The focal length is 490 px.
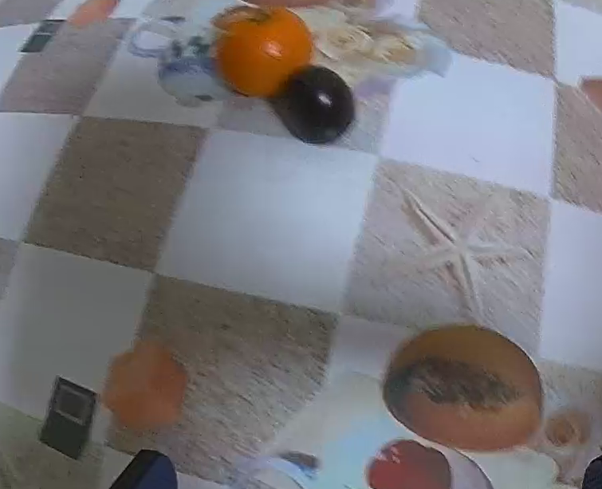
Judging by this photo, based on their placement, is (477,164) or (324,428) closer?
(324,428)

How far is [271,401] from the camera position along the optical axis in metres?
0.147

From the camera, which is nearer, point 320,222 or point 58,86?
point 320,222

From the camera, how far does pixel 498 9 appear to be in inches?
8.02

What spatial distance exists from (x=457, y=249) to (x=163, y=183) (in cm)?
11.0

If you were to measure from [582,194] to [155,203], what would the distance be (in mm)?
161

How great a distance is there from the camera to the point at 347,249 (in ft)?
0.538

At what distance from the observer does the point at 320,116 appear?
0.541 feet

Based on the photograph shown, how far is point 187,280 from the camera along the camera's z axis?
6.51 inches

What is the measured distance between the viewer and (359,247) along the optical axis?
0.164 metres

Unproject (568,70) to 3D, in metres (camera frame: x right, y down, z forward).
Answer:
(0.116, -0.083, 0.187)

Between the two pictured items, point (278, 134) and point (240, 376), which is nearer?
point (240, 376)

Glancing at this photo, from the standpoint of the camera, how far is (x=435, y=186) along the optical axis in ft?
0.559

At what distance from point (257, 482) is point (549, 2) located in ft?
0.820

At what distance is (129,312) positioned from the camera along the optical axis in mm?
163

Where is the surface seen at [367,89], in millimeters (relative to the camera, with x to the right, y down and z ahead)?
(25, -63, 189)

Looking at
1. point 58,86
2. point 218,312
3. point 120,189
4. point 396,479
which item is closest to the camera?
point 396,479

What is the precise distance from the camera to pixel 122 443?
0.475 feet

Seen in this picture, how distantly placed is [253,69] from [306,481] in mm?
140

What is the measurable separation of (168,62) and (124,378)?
0.136 m

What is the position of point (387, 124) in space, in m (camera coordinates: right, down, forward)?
(0.032, -0.047, 0.182)

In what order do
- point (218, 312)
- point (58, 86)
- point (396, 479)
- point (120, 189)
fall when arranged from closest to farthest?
point (396, 479), point (218, 312), point (120, 189), point (58, 86)
